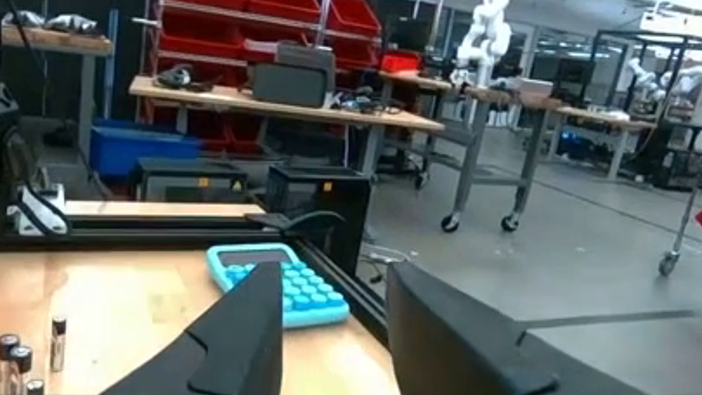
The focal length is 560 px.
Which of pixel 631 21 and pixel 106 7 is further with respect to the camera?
pixel 631 21

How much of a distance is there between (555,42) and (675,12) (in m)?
1.101

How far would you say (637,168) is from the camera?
6271mm

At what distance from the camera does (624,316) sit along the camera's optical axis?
299.8cm

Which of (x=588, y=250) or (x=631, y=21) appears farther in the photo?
(x=631, y=21)

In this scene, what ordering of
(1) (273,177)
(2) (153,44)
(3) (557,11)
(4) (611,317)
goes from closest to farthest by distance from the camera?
1. (1) (273,177)
2. (4) (611,317)
3. (2) (153,44)
4. (3) (557,11)

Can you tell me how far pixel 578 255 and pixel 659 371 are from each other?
54.85 inches

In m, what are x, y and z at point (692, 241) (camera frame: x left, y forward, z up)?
(-2.576, 4.634, -0.334)

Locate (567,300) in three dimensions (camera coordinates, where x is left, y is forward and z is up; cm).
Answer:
(-109.8, 305.9, -52.9)

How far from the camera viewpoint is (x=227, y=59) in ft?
11.147

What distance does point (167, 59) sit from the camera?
3.282 m

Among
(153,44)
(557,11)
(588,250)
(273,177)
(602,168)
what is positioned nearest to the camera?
(273,177)

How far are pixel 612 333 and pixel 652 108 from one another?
3977mm

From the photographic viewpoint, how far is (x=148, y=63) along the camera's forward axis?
3.365 metres

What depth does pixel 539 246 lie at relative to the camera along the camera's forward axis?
3.877 metres

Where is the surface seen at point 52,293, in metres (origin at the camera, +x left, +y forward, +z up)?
(0.287, 0.509, -0.093)

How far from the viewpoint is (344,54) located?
3.849 meters

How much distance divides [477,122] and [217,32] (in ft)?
5.727

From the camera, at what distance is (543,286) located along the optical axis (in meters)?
3.190

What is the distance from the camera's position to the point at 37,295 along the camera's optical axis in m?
0.503

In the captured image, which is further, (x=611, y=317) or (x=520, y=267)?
(x=520, y=267)

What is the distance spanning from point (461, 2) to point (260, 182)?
3.676 metres

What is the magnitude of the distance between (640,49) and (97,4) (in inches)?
199.43
